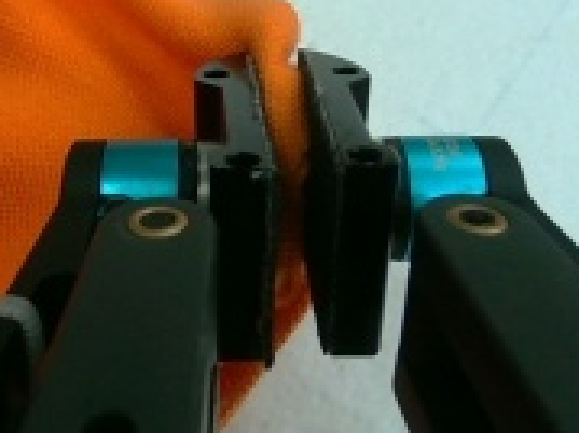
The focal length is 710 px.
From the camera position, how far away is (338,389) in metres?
0.13

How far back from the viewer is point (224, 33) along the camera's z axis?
131 millimetres

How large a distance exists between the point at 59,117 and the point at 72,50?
0.02 meters

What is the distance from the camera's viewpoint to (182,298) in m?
0.06

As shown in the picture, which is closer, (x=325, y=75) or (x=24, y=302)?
(x=24, y=302)

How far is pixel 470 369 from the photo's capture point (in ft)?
0.22

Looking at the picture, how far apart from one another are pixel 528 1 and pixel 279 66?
8.9 centimetres

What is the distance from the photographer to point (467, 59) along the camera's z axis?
0.548 ft

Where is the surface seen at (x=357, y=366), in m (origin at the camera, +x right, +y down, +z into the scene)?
(0.012, 0.027, 0.133)

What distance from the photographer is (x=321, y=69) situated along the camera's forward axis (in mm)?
113

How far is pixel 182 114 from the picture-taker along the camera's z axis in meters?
0.14

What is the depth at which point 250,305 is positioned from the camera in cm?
8.9

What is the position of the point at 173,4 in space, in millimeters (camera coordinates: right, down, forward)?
(-23, -42, 134)

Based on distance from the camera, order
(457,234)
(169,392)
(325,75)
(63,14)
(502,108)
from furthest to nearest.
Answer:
(502,108) > (63,14) > (325,75) > (457,234) > (169,392)

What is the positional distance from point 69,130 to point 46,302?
0.07m

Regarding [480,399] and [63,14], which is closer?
[480,399]

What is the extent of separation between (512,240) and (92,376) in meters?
0.04

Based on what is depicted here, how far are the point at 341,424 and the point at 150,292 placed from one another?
0.07m

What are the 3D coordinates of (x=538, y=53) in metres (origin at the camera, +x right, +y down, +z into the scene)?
(0.059, -0.039, 0.172)

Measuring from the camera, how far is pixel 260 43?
0.12m

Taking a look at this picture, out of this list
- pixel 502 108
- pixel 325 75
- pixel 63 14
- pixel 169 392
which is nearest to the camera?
pixel 169 392

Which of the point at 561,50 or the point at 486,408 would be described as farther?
the point at 561,50

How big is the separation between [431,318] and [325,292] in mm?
20
